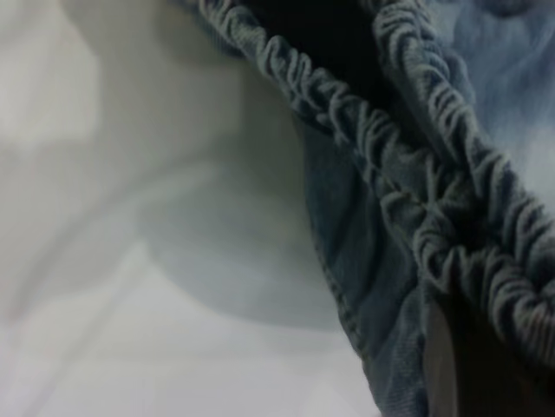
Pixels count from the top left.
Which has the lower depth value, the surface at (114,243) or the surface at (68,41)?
The surface at (68,41).
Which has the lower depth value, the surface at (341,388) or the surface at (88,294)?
The surface at (88,294).
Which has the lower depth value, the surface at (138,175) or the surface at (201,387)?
The surface at (138,175).
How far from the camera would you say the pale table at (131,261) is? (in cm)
~22.2 centimetres.
